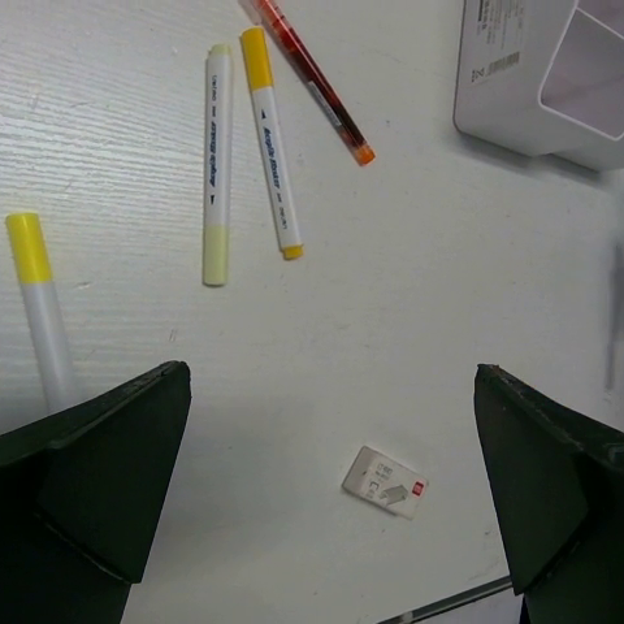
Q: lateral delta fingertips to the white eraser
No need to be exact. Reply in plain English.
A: About 0.03 metres to the right.
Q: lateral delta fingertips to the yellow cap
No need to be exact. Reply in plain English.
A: About 0.13 metres to the left.
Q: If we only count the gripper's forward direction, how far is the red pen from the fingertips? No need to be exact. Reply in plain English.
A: About 0.21 metres.
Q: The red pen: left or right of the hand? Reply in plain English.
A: Hmm, left.
